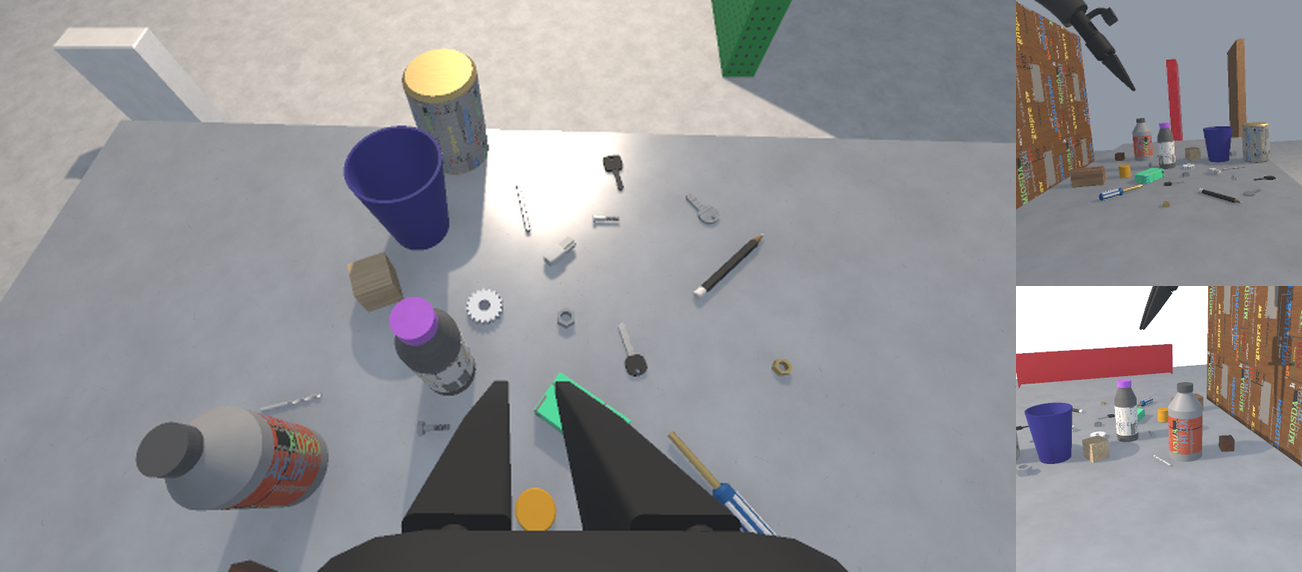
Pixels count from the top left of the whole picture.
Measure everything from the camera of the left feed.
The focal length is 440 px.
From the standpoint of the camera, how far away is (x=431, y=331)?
0.946 ft

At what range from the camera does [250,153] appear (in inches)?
21.44

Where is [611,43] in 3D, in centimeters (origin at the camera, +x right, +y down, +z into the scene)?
(39.6, -92.2, 165.9)

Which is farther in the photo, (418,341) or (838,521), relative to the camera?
(838,521)

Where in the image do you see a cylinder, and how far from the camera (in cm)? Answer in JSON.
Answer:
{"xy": [535, 510], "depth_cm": 32.1}

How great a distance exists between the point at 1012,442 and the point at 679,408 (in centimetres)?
25.5

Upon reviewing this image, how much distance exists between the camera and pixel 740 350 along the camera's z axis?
39.2cm

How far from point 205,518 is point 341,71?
5.692ft

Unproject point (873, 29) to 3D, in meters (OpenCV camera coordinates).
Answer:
(1.333, -0.934, 1.586)

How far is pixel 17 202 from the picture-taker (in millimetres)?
1531

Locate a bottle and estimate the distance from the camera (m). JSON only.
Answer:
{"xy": [431, 347], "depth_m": 0.300}

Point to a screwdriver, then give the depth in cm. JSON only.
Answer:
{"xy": [725, 494], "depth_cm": 32.9}

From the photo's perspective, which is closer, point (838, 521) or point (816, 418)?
point (838, 521)

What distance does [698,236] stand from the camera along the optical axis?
44.6cm

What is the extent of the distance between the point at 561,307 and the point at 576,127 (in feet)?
3.99

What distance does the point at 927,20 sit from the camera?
62.48 inches

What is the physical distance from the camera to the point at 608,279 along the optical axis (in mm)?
432

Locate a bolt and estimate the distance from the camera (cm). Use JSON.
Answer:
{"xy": [424, 427], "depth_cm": 37.5}

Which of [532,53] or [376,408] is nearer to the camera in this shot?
[376,408]

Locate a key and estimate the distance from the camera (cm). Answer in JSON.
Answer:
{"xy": [632, 359], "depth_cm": 39.2}

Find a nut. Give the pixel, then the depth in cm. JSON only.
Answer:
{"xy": [566, 311], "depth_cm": 41.4}

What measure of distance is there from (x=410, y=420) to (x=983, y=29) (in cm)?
235.5

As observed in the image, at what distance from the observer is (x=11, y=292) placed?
48.0cm
